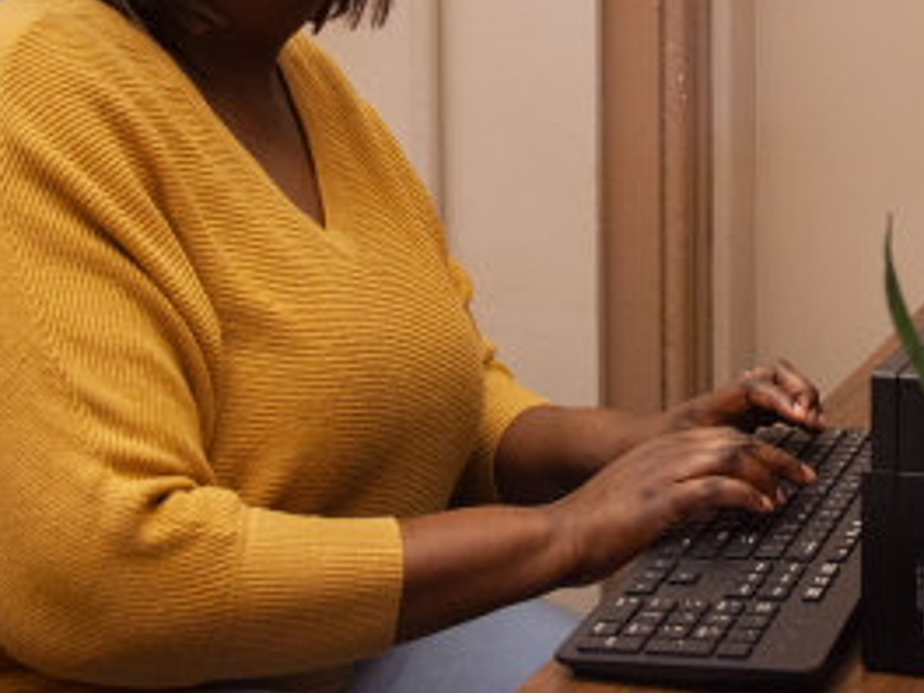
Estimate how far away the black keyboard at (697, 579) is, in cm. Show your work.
Edges: (557, 649), (840, 647)
Actual size ≈ 15.3 cm
Apparent size = √((840 − 557)² + (649 − 647)²) = 283 px
Focal length ≈ 1750 px
Depth = focal length × actual size ÷ apparent size = 1750 × 15.3 ÷ 283 = 94.6 cm
